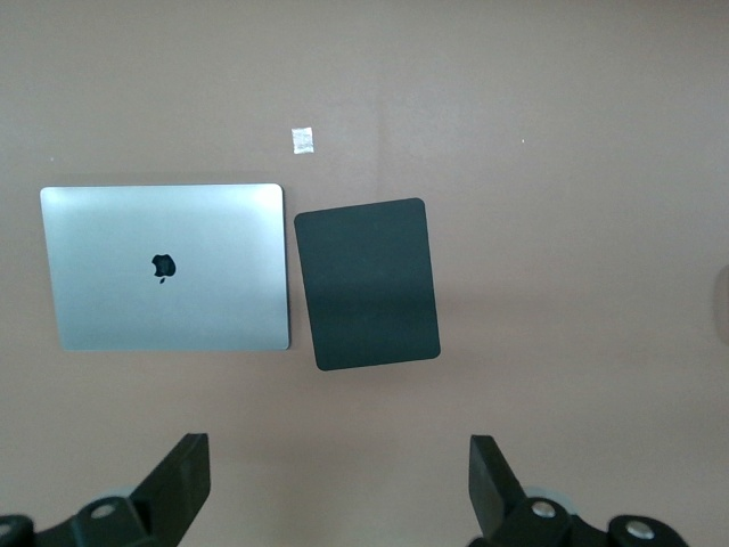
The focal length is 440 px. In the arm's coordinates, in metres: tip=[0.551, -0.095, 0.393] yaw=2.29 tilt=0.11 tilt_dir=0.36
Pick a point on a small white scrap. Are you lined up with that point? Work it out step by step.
Small white scrap: at (302, 136)
Going straight down, the gripper lands at: (372, 266)
Gap right in the picture: about -0.083 m
Gap up in the picture: about 0.160 m
Picture right, in the arm's axes = (cos(yaw), sin(yaw)) = (cos(2.29), sin(2.29)) = (-0.659, 0.752)
Picture up, in the arm's axes = (-sin(yaw), cos(yaw)) = (-0.752, -0.659)
Move = gap right * picture right + gap up * picture up = -0.083 * (-0.659, 0.752) + 0.160 * (-0.752, -0.659) = (-0.066, -0.168) m
Target = tip + move = (0.551, -0.095) + (-0.066, -0.168) = (0.485, -0.263) m
Length of the move = sqrt((-0.066)^2 + (-0.168)^2) = 0.180 m
Lined up (within 0.02 m)? 0.180 >= 0.02, so no
